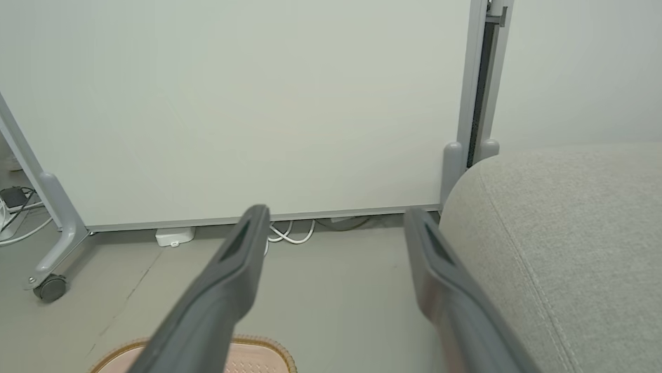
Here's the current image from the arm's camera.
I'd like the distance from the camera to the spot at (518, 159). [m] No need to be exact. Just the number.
0.46

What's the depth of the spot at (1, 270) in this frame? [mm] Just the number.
908

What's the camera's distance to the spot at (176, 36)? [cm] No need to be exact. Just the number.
66

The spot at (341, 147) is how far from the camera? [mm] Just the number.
769

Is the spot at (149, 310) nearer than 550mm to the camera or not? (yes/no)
no

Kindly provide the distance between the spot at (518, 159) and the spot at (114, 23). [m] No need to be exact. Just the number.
0.74

